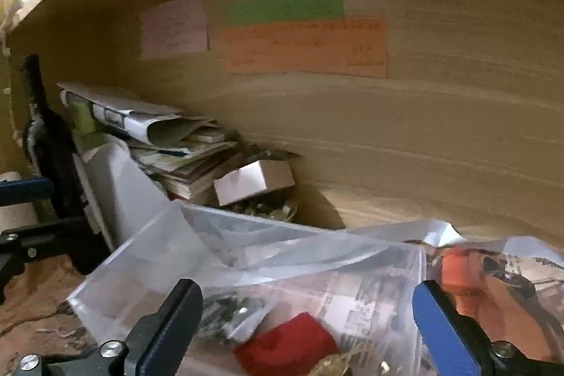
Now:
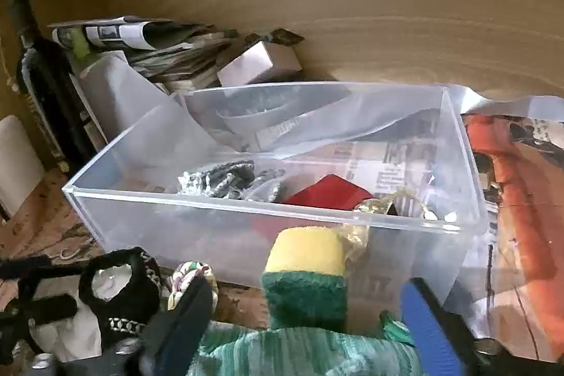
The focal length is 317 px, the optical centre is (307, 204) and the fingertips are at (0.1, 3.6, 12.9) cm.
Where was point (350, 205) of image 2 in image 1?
[314, 359]
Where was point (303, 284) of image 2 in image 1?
out of view
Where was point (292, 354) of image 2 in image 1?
out of view
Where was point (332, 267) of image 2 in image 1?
out of view
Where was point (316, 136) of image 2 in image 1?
[299, 261]
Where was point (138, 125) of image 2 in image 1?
[138, 236]
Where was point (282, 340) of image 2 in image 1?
out of view
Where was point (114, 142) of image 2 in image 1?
[116, 254]
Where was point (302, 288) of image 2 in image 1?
out of view
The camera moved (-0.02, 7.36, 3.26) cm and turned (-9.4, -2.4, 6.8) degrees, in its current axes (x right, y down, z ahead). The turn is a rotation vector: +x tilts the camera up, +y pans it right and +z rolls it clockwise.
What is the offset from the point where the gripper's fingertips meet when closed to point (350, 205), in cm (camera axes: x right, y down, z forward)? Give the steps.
Same point in image 1: (314, 359)
Lens distortion: too large to triangulate
Estimated depth ~ 21.5 cm
Right of the camera = (x - centre x) * depth / focal length = (350 - 307) * 21.5 / 317 = 2.9 cm
Down from the camera = (y - centre y) * depth / focal length = (205 - 204) * 21.5 / 317 = 0.1 cm
From the fingertips = (right, down, depth) - fingertips = (2.9, 0.1, 21.5) - (0.1, 3.6, 12.9) = (2.8, -3.5, 8.6) cm
Between the fingers? no
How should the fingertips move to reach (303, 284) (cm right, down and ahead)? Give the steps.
Same point in image 1: out of view, so can't triangulate
Estimated depth ~ 11.2 cm
Right of the camera = (x - centre x) * depth / focal length = (303 - 307) * 11.2 / 317 = -0.1 cm
Down from the camera = (y - centre y) * depth / focal length = (284 - 204) * 11.2 / 317 = 2.8 cm
From the fingertips = (right, down, depth) - fingertips = (-0.1, 2.8, 11.2) - (0.1, 3.6, 12.9) = (-0.2, -0.8, -1.7) cm
Between the fingers? maybe
